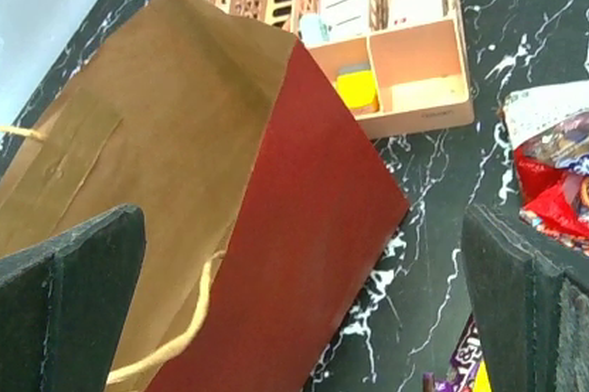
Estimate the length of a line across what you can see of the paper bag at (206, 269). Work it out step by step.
Physical size ≈ 28.3 cm
Edges: (15, 155), (326, 342)
Size in the image = √((326 − 15)² + (342 − 155)²) = 363 px
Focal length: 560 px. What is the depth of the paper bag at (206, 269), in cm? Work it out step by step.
Depth = focal length × physical size / size in the image = 560 × 28.3 / 363 = 43.7 cm
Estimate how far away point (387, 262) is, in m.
0.509
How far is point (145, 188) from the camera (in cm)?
42.9
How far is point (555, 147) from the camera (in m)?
0.434
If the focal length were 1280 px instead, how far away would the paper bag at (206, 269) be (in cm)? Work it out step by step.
Depth = focal length × physical size / size in the image = 1280 × 28.3 / 363 = 99.8 cm
